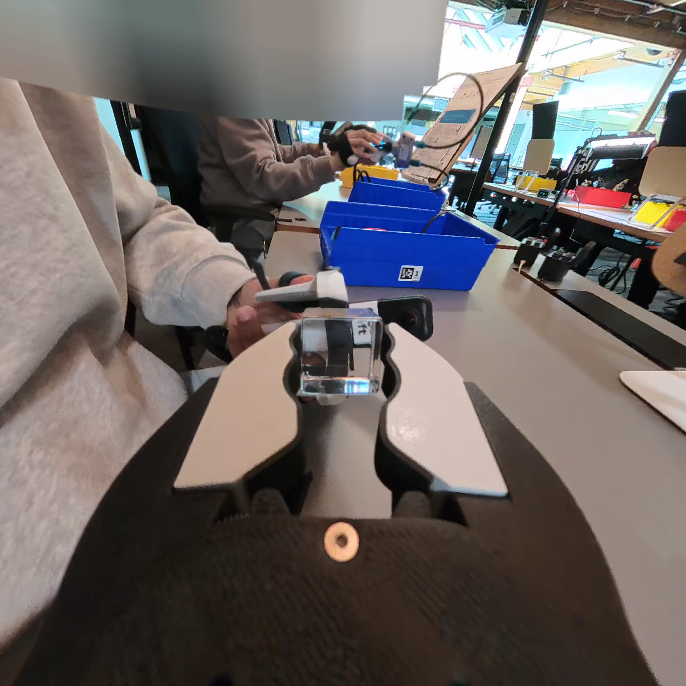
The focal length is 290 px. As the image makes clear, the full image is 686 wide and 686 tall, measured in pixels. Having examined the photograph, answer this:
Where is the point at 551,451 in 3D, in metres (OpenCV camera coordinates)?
(0.195, 0.101, 0.269)

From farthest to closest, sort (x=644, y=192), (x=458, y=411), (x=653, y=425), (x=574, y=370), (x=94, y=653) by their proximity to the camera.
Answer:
1. (x=644, y=192)
2. (x=574, y=370)
3. (x=653, y=425)
4. (x=458, y=411)
5. (x=94, y=653)

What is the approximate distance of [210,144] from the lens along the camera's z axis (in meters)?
0.937

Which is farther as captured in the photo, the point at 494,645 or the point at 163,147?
the point at 163,147

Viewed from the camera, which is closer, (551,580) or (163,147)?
(551,580)

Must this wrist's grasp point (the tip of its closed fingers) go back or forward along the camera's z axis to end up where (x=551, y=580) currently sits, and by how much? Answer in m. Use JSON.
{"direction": "back", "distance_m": 0.096}

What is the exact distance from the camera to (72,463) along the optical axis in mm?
189

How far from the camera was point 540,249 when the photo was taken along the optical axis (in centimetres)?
69.2

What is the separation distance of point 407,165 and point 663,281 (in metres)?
0.728

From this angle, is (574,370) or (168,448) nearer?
(168,448)

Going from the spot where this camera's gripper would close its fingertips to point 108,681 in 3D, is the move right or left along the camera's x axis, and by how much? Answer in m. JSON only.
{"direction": "left", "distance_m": 0.029}

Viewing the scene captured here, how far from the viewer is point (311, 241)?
69.8cm

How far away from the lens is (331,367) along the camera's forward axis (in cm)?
13.6

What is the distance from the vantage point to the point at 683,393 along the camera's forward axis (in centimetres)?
35.7

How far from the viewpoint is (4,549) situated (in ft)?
0.484

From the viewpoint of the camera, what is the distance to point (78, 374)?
0.223m

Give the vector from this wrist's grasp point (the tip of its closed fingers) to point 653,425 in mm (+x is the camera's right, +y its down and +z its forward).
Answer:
(337, 96, 166)

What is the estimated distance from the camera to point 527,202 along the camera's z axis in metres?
2.366

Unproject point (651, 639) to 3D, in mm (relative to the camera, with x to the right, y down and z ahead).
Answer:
(180, 172, 167)

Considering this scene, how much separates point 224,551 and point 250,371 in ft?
0.181

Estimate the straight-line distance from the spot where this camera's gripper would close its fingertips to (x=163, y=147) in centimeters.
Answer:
115.1

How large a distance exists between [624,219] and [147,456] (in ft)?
8.368

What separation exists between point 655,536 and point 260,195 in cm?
112.3

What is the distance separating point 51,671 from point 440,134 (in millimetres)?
1538

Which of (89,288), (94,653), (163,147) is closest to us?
(94,653)

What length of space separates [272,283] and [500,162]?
18.519 ft

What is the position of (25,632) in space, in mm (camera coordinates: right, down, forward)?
(-163, 149, 148)
